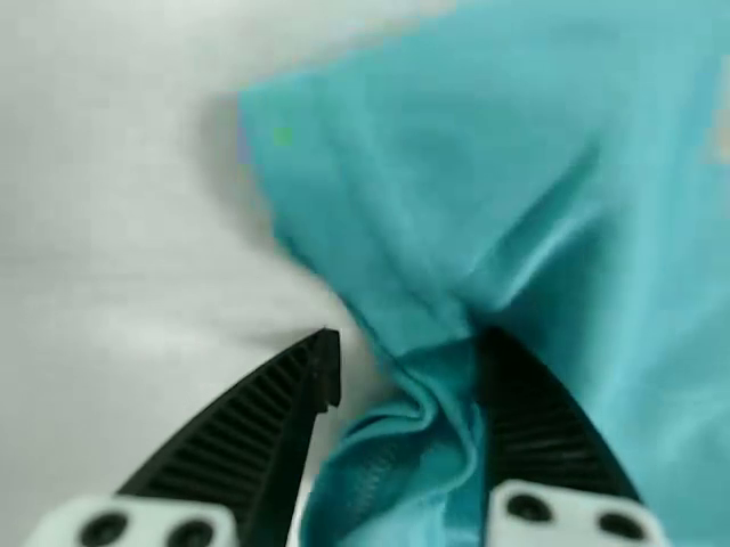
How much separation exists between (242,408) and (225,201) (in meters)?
0.040

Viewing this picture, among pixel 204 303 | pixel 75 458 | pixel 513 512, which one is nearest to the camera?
pixel 513 512

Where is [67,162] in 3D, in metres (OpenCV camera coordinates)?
(-0.051, -0.019, 0.090)

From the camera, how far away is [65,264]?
0.100 m

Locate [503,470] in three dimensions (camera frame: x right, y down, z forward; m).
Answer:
(0.022, 0.032, 0.084)

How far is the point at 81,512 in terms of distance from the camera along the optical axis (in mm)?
74

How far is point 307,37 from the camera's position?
82 millimetres

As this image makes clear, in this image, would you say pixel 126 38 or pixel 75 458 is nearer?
pixel 126 38

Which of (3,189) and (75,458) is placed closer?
(3,189)

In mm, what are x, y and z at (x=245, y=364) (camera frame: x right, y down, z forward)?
(-27, 21, 117)

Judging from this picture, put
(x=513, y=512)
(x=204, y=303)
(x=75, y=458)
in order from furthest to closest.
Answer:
(x=75, y=458) > (x=204, y=303) > (x=513, y=512)

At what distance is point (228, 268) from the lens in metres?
0.103

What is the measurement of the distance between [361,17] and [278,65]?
0.015 meters

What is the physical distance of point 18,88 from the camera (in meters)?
0.082

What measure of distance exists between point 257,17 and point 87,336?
0.074 metres

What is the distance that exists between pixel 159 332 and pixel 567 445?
8.3 centimetres

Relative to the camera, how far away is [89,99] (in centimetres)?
8.4

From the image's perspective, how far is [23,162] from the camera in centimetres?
8.9

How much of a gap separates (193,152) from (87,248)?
1.17 inches

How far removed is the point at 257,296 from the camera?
0.108 metres

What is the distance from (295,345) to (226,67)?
2.33 inches

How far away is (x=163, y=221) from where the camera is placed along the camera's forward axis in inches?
3.80
